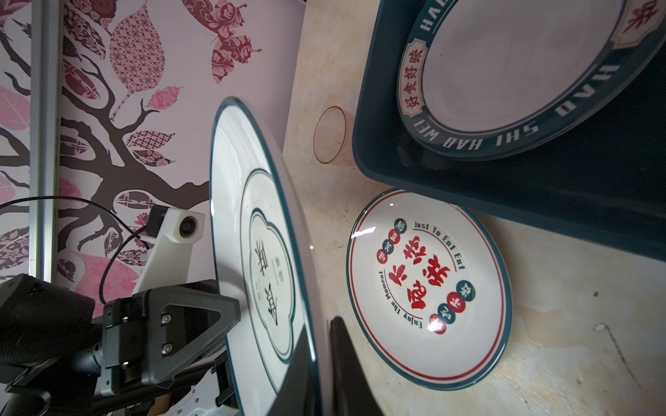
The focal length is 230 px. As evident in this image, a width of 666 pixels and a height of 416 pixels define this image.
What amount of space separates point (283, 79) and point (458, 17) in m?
0.507

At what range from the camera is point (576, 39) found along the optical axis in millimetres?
161

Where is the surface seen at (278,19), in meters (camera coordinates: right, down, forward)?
(-0.119, -0.440, 0.617)

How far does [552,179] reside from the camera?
0.187m

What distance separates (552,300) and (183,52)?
71.1 centimetres

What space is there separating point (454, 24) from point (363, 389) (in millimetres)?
301

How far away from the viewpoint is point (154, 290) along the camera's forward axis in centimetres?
19.6

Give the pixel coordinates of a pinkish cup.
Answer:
(331, 135)

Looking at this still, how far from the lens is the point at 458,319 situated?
0.771 feet

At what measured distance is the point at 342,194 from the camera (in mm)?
410

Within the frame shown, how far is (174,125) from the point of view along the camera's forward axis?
0.539 metres

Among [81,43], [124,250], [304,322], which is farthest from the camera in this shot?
[124,250]

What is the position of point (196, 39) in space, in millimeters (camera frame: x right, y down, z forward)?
(-291, -338, 531)

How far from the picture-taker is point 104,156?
19.01 inches

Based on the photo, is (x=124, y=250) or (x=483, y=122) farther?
(x=124, y=250)

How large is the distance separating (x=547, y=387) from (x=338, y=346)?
225 mm

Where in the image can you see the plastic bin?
[540, 201]

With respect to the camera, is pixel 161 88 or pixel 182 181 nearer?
pixel 161 88

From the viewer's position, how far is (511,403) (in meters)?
0.202
